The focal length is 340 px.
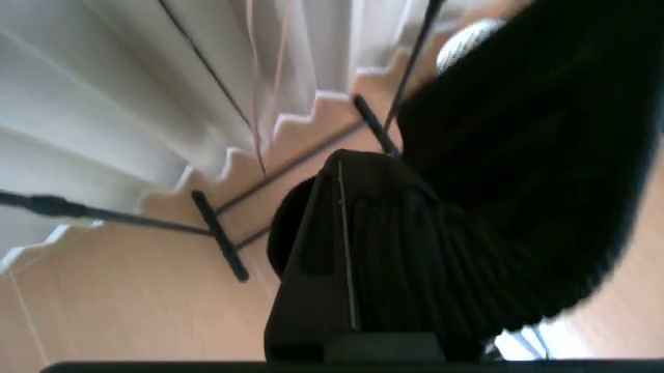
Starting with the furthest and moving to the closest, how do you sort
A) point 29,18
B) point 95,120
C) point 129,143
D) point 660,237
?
point 660,237
point 129,143
point 95,120
point 29,18

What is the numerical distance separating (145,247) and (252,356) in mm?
592

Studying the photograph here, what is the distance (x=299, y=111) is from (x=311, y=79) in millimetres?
146

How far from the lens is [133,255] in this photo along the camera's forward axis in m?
1.315

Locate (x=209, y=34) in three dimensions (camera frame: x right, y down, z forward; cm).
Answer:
(-25.0, -31.8, 70.6)

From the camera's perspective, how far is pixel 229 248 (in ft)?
4.206

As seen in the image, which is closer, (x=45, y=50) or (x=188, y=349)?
(x=45, y=50)

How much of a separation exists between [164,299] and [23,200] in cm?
93.9

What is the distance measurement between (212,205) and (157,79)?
628 millimetres

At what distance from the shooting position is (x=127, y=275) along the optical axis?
51.16 inches

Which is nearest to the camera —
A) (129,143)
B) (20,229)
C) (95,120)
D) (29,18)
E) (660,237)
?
(29,18)

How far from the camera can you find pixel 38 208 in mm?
479

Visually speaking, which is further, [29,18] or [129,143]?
[129,143]

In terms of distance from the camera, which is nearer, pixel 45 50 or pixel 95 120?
pixel 45 50

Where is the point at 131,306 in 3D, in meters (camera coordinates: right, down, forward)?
(-0.747, 0.457, 1.272)

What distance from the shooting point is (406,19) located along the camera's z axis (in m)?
1.176

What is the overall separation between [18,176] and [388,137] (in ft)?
3.679

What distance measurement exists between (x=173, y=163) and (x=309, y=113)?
0.544m

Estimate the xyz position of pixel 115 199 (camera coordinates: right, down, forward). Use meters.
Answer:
(-0.746, 0.047, 1.180)

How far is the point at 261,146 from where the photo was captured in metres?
1.354

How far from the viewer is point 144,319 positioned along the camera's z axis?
126.0 centimetres

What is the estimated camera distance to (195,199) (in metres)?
1.315

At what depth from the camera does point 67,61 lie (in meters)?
0.584
